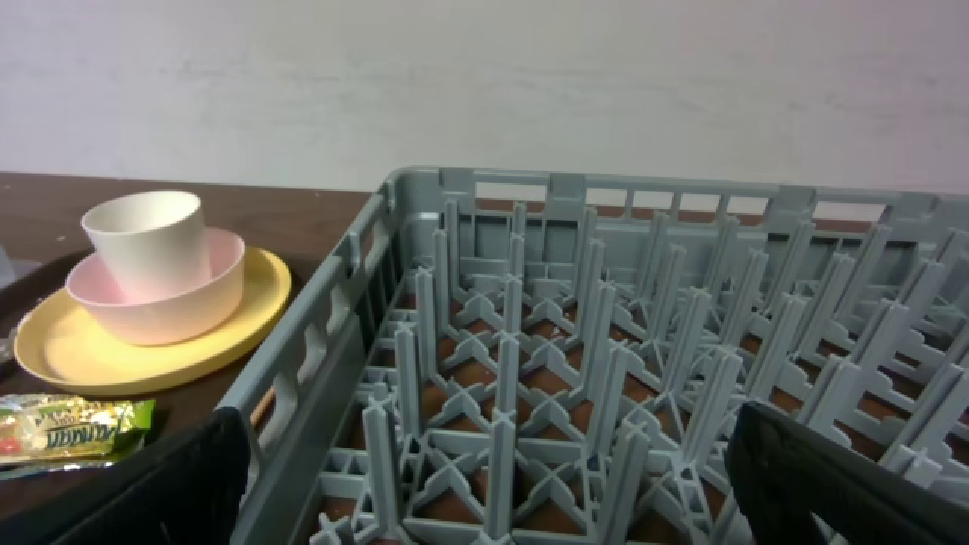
If you stood beside the camera facing the same way as the lens, which side is the white cup on, left or right?
Answer: left
In the camera view, which side of the green-and-yellow wrapper, right or left, faces toward the gripper?
Answer: right
If each object's y is its pixel distance from the top edge of the image, which is nearer zero, the white cup or the green-and-yellow wrapper?
Answer: the white cup
A caption banner slides in from one edge of the photo. From which edge, top or bottom, must it come to cover the white cup before the green-and-yellow wrapper?
Answer: top
If the pale pink bowl at pixel x=167, y=320 must leave the photo by the nearest side, which way does it travel, right or left?
Answer: left
